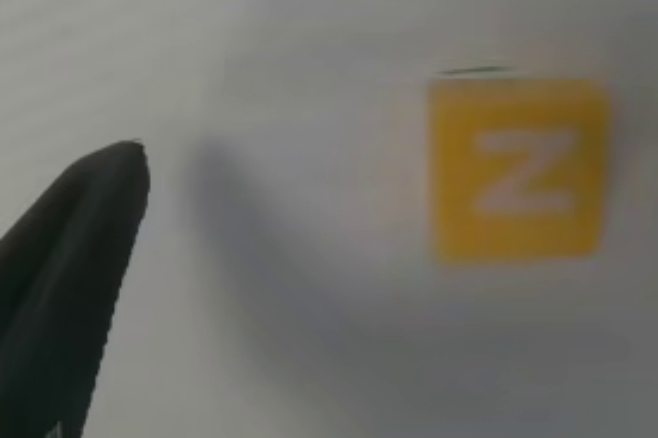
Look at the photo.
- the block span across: 30 millimeters.
